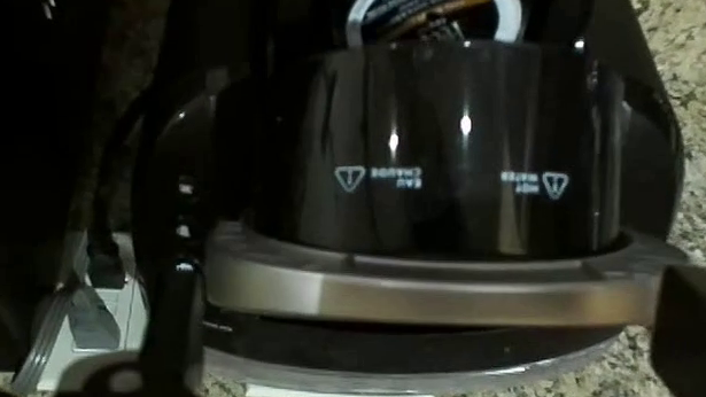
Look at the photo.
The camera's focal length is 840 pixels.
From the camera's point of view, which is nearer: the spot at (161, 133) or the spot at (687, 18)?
the spot at (161, 133)
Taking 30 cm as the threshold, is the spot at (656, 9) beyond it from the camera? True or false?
true
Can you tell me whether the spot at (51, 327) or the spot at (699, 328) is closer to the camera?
the spot at (699, 328)
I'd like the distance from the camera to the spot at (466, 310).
about 19.7 cm
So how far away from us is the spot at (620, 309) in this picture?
about 20.2 cm
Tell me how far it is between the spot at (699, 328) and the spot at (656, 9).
about 53.6 cm
